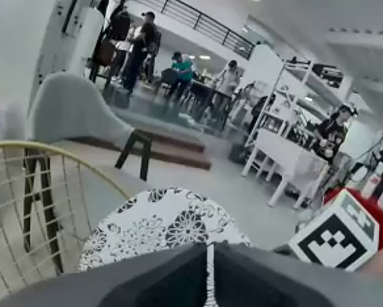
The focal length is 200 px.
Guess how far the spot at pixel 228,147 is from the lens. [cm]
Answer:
Approx. 329.8 cm.
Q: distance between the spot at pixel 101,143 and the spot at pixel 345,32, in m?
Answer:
Approx. 3.998 m.
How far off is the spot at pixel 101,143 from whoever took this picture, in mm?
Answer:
Approx. 1962 mm.
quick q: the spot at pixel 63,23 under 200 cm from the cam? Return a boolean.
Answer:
True
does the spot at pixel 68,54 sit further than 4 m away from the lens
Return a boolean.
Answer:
False
